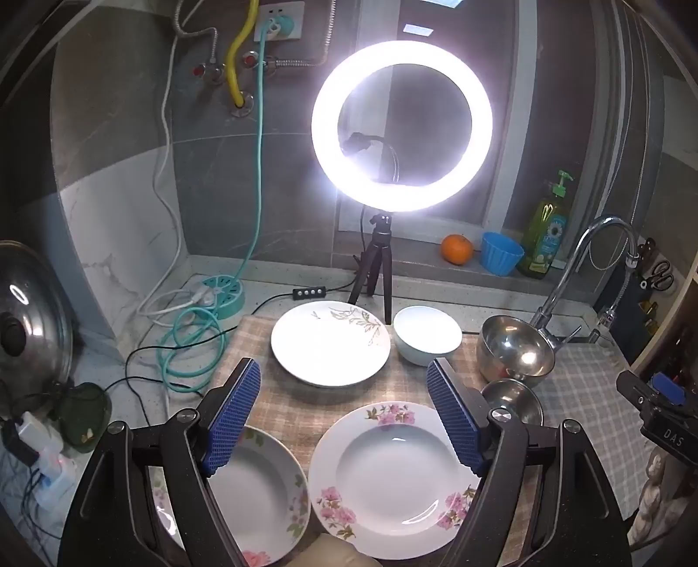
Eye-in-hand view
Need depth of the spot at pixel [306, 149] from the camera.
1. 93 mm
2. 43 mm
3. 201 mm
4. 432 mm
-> 4.
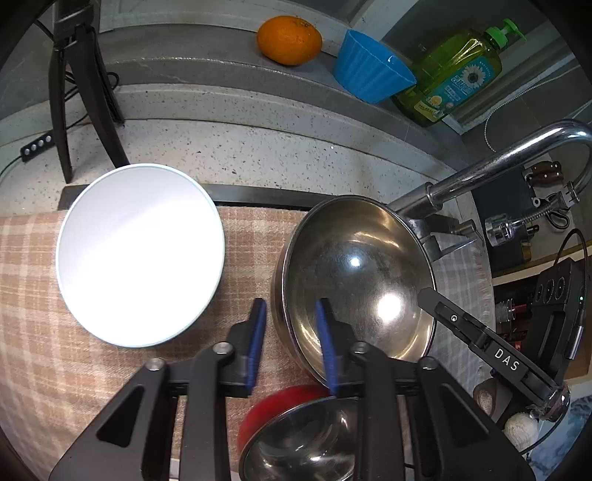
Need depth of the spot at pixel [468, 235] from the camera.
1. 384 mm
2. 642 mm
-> 1.
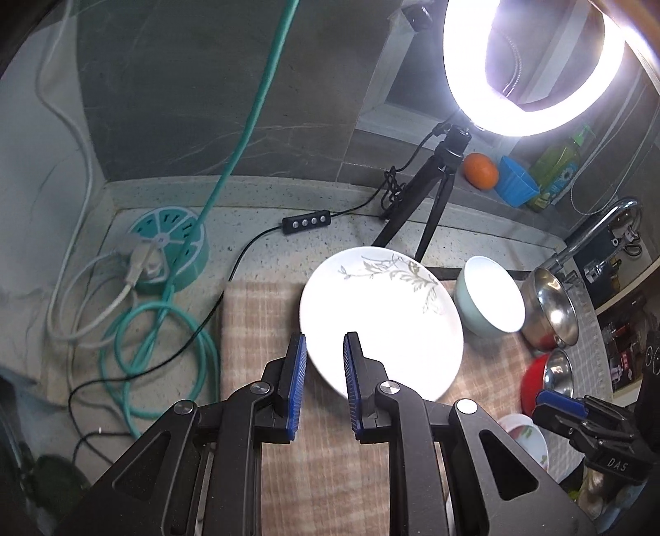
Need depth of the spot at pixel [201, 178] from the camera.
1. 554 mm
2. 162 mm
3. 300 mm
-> 3.
